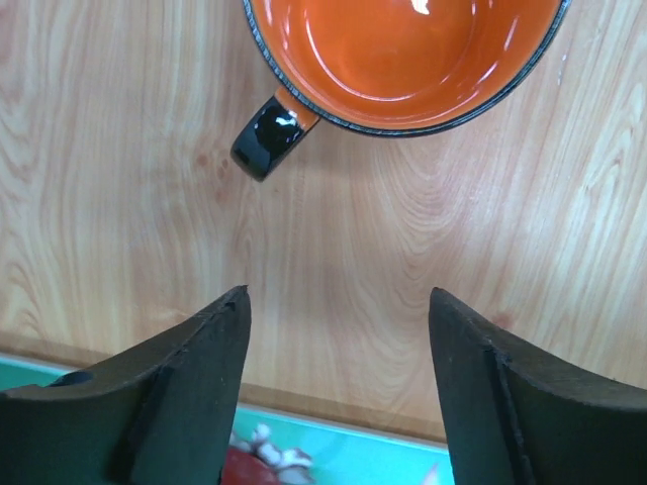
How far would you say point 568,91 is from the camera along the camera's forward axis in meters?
0.193

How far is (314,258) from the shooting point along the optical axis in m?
0.229

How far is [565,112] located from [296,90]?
5.57 inches

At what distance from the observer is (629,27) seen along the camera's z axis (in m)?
0.183

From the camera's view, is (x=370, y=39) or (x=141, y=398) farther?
(x=370, y=39)

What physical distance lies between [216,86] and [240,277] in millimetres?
96

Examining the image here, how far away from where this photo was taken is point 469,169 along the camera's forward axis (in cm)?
20.8

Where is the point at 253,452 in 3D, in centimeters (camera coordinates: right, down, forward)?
(-4.3, 12.8, 26.7)

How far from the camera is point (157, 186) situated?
0.224 m

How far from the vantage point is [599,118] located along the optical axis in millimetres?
196

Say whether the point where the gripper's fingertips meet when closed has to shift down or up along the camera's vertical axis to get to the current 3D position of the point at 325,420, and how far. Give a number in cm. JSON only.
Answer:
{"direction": "down", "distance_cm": 8.7}

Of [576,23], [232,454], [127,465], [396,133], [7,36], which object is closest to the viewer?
[127,465]

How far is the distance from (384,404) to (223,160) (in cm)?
16.4

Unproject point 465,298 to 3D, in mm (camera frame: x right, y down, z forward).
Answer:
(76, 30, 229)

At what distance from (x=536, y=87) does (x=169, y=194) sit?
0.602ft

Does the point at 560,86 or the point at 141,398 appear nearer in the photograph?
the point at 141,398

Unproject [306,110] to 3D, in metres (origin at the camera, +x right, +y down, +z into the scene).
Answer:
(-0.005, -0.041, 0.137)

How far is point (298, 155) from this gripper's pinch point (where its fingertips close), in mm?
90

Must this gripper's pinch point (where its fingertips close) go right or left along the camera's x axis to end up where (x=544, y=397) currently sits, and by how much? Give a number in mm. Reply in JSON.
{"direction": "right", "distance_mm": 29}

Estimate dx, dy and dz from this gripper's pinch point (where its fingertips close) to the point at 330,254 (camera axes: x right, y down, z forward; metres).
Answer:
(-0.002, -0.013, 0.079)

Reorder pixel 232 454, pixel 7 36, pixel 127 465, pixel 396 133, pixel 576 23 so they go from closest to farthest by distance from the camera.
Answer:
pixel 127 465 < pixel 396 133 < pixel 576 23 < pixel 7 36 < pixel 232 454

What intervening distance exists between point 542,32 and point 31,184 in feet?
0.785

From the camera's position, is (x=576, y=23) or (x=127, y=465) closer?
(x=127, y=465)

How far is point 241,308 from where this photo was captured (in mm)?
135

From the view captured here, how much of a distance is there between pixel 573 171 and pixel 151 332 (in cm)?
23.9

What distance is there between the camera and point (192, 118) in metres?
0.212

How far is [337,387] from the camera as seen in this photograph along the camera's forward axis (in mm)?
253
